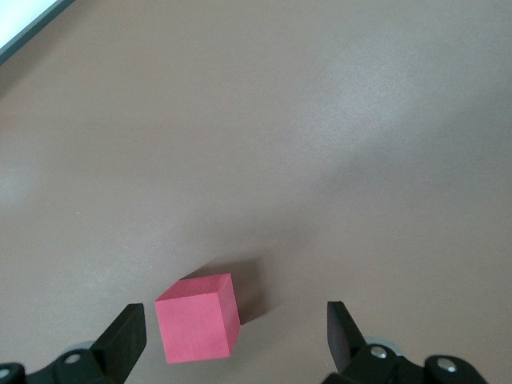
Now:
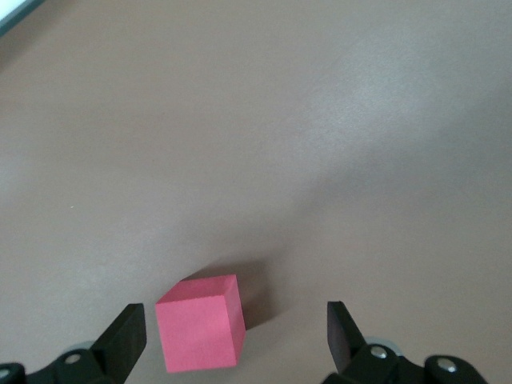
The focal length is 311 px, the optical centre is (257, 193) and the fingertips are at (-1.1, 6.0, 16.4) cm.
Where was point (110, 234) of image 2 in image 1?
[114, 237]
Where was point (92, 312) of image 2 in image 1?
[98, 310]
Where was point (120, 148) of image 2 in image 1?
[120, 157]
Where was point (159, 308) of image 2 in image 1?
[159, 305]
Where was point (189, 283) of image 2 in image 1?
[186, 282]
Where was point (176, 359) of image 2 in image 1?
[175, 352]
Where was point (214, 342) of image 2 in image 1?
[209, 336]
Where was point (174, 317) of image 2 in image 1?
[172, 313]
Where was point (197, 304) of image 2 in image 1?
[193, 301]
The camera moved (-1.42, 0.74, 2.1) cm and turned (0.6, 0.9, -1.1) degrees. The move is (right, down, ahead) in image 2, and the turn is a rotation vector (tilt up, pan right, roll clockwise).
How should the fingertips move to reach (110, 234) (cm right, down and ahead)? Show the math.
Same point in image 1: (114, 237)
Lens distortion: small
Corrected for the turn = (114, 237) rotated by (-0.6, -0.9, 1.1) degrees = (107, 238)
Disparity in y = 238 - 234 = 4 px, too small to triangulate
Depth ≈ 31.8 cm
Right of the camera ≈ -15.2 cm
Down from the camera ≈ 4.2 cm
From the fingertips = (right, down, depth) - fingertips = (-15.2, 4.2, 31.8) - (-1.1, 6.0, 16.4) = (-14.1, -1.8, 15.4) cm
If I closed now, would that point be between the fingertips? no
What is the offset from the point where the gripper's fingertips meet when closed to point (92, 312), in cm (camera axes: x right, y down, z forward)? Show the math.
Same point in image 1: (98, 310)
Lens distortion: small
Corrected for the turn = (98, 310) rotated by (-0.6, -0.9, 1.1) degrees = (89, 312)
Disparity in x = 89 - 92 = -3 px, too small to triangulate
Depth ≈ 32.3 cm
Right of the camera ≈ -17.4 cm
Down from the camera ≈ 12.5 cm
From the fingertips = (right, down, depth) - fingertips = (-17.4, 12.5, 32.3) - (-1.1, 6.0, 16.4) = (-16.3, 6.5, 15.9) cm
If I closed now, would that point be between the fingertips? no
